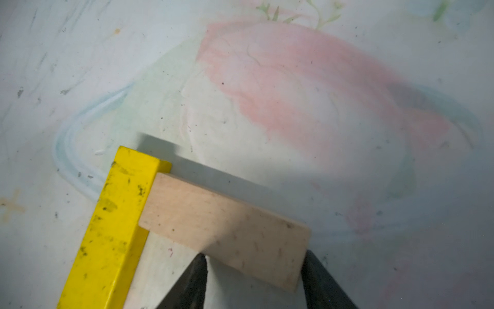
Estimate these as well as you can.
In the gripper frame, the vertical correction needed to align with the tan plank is 21 mm up.
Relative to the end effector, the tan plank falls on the left.
